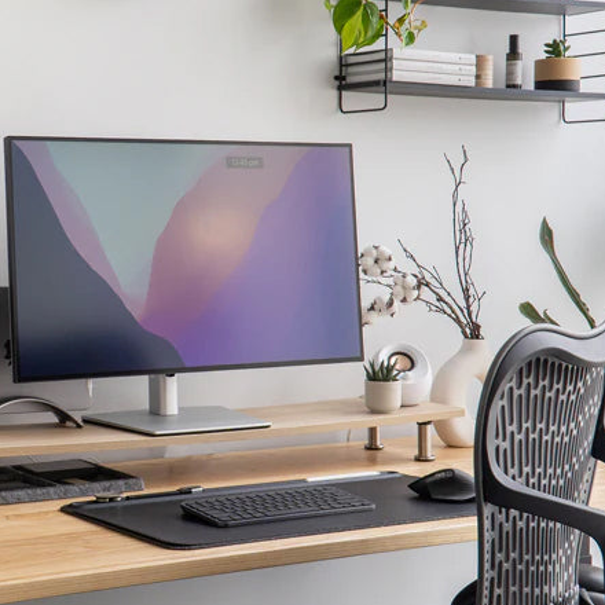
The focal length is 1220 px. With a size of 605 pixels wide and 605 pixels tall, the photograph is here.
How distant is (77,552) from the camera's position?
1.73 metres

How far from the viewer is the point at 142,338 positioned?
2.19 m

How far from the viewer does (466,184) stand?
2905 millimetres

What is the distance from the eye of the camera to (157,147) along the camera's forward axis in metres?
2.21

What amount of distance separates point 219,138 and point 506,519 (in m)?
1.29

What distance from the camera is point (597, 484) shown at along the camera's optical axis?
2304 mm

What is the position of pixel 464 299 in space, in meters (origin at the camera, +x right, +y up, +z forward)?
(0.38, 0.01, 2.88)

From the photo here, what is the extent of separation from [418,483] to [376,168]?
923 mm

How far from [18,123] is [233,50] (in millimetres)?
495

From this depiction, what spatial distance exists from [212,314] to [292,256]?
201 mm

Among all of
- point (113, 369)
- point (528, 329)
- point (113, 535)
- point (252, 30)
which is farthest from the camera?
point (252, 30)

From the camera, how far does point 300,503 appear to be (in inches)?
77.3

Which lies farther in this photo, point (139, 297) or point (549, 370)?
point (139, 297)

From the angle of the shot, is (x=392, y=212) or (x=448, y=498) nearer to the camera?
(x=448, y=498)

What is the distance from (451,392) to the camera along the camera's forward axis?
2.57 metres

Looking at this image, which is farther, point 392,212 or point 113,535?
point 392,212

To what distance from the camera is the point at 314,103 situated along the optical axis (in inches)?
106

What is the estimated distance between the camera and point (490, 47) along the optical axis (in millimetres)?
2932

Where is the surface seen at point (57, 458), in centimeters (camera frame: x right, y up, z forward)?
(-49, -31, 243)

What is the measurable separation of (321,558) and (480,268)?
1303 mm

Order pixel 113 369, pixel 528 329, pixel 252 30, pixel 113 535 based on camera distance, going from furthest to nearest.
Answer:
pixel 252 30 → pixel 113 369 → pixel 113 535 → pixel 528 329

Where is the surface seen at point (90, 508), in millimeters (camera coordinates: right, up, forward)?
(-344, -333, 1983)

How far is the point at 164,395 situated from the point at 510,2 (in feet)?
4.10
